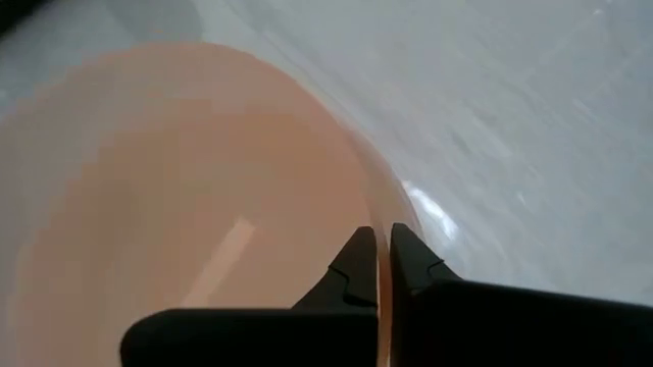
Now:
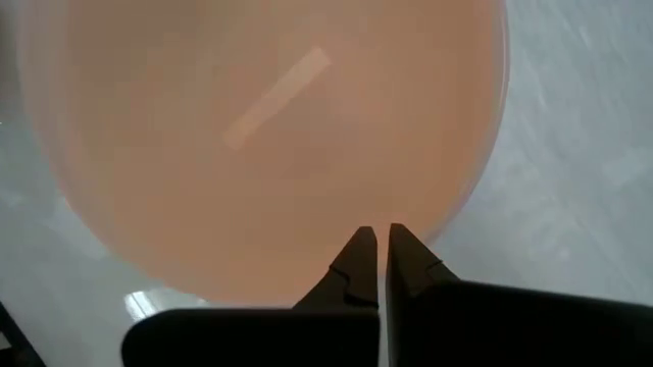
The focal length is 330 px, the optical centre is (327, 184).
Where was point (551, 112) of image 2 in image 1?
[506, 264]
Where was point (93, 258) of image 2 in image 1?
out of view
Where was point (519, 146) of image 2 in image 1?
hidden
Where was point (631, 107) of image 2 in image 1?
[573, 255]
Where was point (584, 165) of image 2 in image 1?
hidden
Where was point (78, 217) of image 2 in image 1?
out of view
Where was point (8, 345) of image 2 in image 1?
out of view
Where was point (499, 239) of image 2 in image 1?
out of view
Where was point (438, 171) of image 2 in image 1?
hidden
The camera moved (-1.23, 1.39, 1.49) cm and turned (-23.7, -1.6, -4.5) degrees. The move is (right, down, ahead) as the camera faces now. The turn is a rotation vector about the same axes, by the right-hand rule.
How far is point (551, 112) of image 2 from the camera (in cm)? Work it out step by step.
In image 1: (506, 264)
Lens distortion: small
Corrected for the turn = (506, 264) rotated by (23.7, 1.6, 4.5) degrees = (513, 140)
Disparity in x = 513 − 551 = -38 px
Pixels from centre = 513 − 327 = 186 px
Depth = (focal length × move right − pixels from centre × move ahead) / disparity = (330 × (-1.23) − 186 × 1.49) / (-38) = (-405.9 − 277.14) / (-38) = -683.04 / (-38) = 18.0 cm
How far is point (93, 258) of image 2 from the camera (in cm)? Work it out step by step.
In image 1: out of view, so can't triangulate
Depth ≈ 24.8 cm
